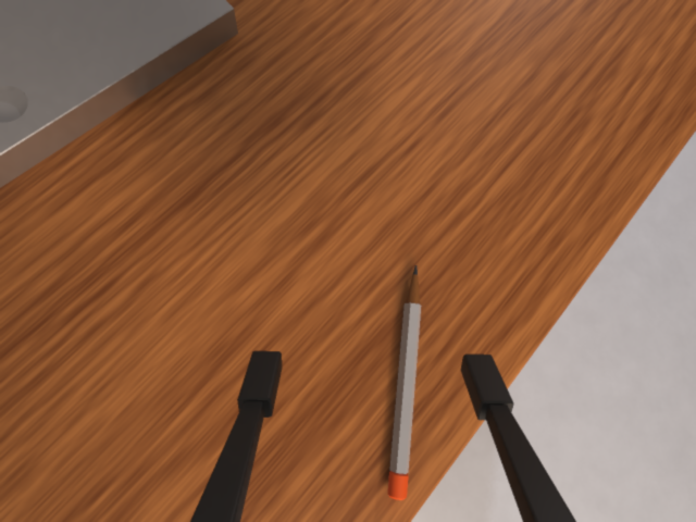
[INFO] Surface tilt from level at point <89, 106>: 89 deg
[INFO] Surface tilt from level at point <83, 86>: 0 deg
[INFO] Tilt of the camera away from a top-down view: 15 deg
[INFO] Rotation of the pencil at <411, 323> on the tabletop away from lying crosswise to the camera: 83 deg
